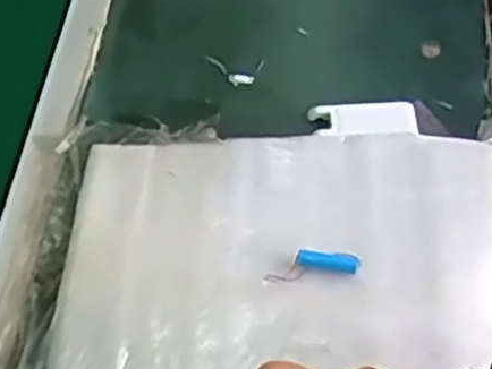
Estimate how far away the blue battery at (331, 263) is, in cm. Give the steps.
Edge pixels: (295, 256), (360, 265)
Actual size ≈ 5.5 cm
Size in pixels = sqrt((360 - 295)^2 + (265 - 256)^2) = 66 px
Focal length ≈ 810 px
Distance from the camera = focal length * actual size / size in pixels = 810 * 5.5 / 66 = 67.5 cm
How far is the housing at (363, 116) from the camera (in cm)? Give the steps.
Edge pixels: (306, 118), (416, 117)
Actual size ≈ 10.6 cm
Size in pixels = sqrt((416 - 306)^2 + (118 - 117)^2) = 110 px
Distance from the camera = focal length * actual size / size in pixels = 810 * 10.6 / 110 = 78.1 cm
